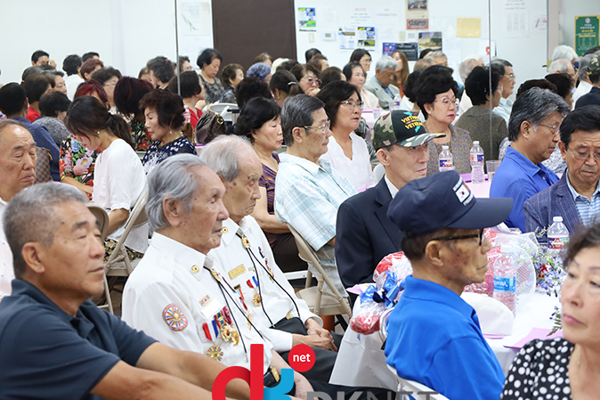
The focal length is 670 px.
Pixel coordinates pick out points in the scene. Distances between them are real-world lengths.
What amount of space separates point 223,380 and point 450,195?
2.89ft

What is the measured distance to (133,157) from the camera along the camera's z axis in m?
4.73

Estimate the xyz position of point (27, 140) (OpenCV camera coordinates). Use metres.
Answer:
(-1.54, -0.34, 3.78)

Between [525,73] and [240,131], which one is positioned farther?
[525,73]

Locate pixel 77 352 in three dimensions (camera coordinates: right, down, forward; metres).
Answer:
(-0.53, 0.36, 1.60)

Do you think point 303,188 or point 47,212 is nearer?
point 47,212

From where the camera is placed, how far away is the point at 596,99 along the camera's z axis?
710 cm

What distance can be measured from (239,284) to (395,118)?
46.0 inches

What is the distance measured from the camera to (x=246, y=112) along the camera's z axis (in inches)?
185

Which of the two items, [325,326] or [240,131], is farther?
[240,131]

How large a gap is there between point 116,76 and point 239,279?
578 centimetres

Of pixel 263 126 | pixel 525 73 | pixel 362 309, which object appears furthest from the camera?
pixel 525 73

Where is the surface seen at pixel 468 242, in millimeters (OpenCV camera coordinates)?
(481, 122, 1902)

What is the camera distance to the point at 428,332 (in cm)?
175

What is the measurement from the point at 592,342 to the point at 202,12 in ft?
31.4

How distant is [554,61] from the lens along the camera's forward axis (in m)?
7.66

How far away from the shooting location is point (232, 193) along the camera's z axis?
298 centimetres

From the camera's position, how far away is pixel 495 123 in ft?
21.2

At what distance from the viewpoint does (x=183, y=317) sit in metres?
2.12

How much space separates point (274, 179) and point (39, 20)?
821 centimetres

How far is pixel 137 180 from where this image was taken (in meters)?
4.71

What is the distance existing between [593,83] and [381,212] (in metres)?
5.39

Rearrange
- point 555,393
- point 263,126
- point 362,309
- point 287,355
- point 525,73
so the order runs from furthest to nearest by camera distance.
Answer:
1. point 525,73
2. point 263,126
3. point 287,355
4. point 362,309
5. point 555,393
